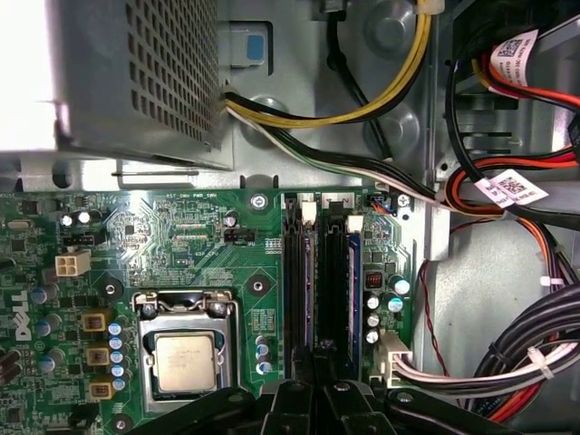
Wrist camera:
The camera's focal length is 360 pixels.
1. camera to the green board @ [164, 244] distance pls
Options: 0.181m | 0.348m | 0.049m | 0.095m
0.181m
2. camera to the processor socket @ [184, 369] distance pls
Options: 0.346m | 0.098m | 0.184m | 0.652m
0.184m
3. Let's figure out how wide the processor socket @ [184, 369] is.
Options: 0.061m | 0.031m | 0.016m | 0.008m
0.031m
